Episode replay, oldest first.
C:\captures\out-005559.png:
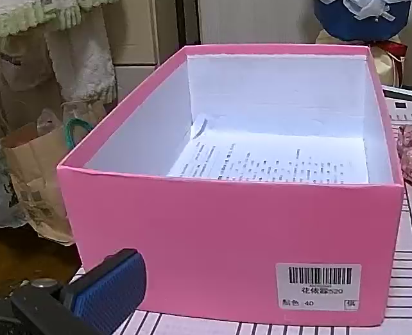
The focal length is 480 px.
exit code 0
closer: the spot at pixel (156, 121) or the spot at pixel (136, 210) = spot at pixel (136, 210)
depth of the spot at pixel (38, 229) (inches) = 50
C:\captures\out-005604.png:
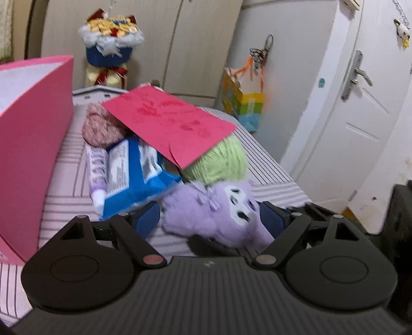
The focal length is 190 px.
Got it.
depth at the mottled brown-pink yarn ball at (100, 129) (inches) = 9
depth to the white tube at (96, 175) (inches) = 7
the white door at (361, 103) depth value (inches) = 25
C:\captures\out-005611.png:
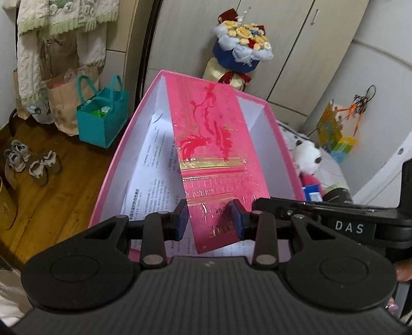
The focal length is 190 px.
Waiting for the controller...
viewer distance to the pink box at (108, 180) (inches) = 6
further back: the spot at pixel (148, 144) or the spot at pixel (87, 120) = spot at pixel (87, 120)
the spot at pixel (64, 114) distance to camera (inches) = 31
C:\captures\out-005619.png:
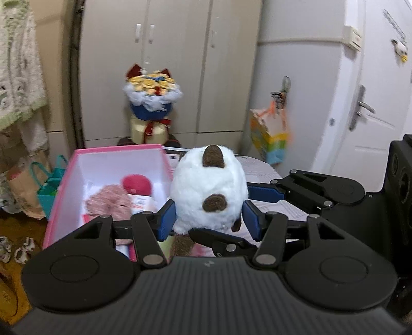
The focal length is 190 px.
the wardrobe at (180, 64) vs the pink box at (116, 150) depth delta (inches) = 23
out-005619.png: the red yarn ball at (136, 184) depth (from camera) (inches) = 14
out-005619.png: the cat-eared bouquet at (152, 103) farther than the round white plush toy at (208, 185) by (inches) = 24
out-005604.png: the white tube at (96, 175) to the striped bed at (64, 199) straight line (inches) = 2
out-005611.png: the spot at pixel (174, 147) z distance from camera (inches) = 13
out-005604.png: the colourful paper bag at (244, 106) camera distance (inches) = 29
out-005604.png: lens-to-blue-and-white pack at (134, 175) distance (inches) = 7
